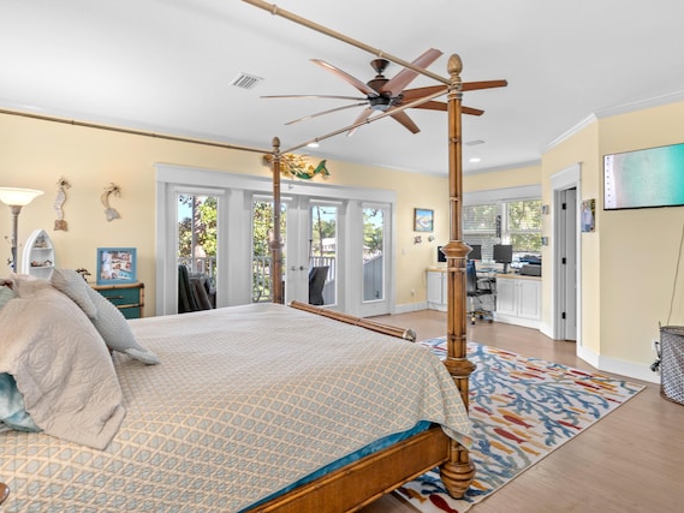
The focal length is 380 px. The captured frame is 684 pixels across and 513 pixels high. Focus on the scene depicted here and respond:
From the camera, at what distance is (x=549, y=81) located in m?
3.15

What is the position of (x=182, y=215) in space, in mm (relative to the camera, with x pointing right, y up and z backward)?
(-1952, 499, -4705)

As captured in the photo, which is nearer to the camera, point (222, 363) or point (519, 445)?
point (222, 363)

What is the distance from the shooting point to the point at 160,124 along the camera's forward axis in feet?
14.0

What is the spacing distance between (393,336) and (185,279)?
329cm

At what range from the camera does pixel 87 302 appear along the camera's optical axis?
5.12 ft

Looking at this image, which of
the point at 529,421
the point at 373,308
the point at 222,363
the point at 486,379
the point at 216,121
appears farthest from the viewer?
the point at 373,308

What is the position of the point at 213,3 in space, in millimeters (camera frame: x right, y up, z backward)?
(-704, 1389, -2109)

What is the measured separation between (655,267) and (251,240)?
4.46 metres

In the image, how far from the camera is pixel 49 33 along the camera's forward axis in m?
2.42

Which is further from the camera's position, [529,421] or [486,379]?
[486,379]

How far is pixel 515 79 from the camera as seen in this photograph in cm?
312

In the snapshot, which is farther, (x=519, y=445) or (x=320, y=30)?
(x=519, y=445)

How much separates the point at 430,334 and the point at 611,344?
2067 mm

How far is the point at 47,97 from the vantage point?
3513mm

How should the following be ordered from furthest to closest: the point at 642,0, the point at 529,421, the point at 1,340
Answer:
the point at 529,421 → the point at 642,0 → the point at 1,340

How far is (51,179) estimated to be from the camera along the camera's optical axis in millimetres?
3809

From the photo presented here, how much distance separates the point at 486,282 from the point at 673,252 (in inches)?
114

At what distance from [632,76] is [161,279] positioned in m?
4.90

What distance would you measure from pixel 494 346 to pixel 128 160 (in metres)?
4.74

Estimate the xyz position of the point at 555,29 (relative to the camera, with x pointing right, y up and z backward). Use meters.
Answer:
(1.32, 1.40, -2.37)

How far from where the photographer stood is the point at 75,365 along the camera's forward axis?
118 cm

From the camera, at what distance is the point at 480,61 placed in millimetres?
2812
